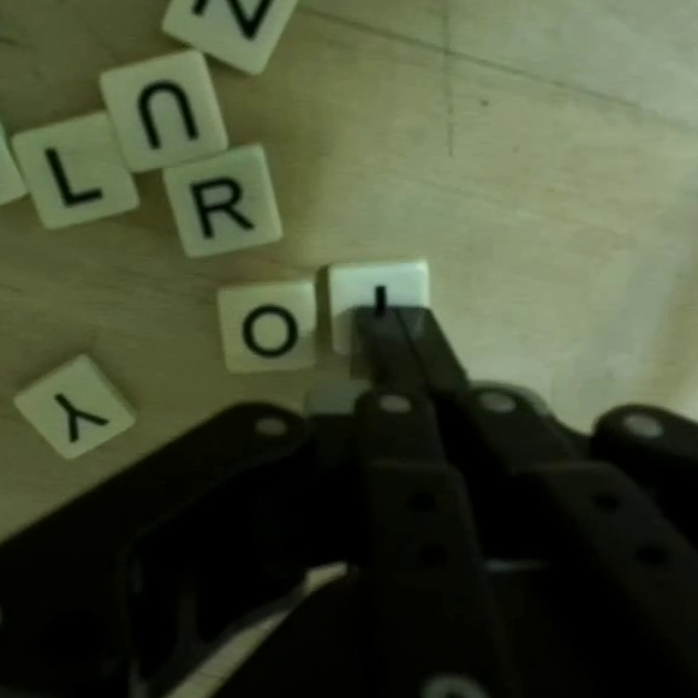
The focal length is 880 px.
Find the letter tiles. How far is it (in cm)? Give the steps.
Location: (77, 172)
Edges: (62, 123), (89, 221)
Size in pixels = √((89 - 62)² + (221 - 123)²) = 102 px
Actual size ≈ 1.9 cm
Distance from the camera = focal length · actual size / size in pixels = 880 · 1.9 / 102 = 16.4 cm
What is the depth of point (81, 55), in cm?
15.4
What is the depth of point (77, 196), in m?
0.161
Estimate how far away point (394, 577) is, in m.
0.084
